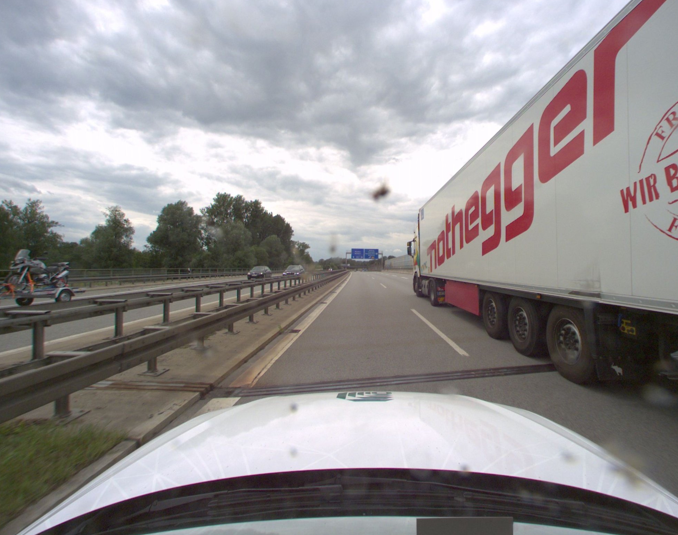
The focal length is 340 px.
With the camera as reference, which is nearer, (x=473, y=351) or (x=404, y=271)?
(x=473, y=351)

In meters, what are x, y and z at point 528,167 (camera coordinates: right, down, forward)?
(2.87, -1.49, 4.87)

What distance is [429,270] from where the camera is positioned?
1267cm

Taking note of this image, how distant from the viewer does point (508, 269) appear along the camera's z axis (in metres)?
5.66

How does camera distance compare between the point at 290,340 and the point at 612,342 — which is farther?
the point at 290,340

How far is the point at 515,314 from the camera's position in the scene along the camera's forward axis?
227 inches

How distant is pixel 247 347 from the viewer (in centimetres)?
631

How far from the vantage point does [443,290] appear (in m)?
10.9

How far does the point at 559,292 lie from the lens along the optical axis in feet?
14.1

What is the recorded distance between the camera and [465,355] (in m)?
5.65

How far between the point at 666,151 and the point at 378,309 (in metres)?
9.82

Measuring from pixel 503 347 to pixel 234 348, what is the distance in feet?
16.1

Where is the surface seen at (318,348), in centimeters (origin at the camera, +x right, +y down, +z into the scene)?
(-38, 153, 650)

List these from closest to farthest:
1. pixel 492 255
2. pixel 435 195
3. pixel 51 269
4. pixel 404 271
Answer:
pixel 492 255, pixel 435 195, pixel 51 269, pixel 404 271

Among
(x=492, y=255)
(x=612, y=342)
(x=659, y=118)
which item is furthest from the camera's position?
(x=492, y=255)

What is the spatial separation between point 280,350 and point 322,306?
6861 mm

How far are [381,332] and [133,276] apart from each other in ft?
87.0

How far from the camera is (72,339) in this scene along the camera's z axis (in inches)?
246

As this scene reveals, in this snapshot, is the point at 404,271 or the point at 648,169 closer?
the point at 648,169

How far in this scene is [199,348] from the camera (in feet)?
19.4

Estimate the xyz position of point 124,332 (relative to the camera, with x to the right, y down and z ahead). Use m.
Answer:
(-3.87, 1.18, 6.39)

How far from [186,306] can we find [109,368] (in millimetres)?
8632

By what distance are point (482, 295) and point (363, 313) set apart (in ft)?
15.2
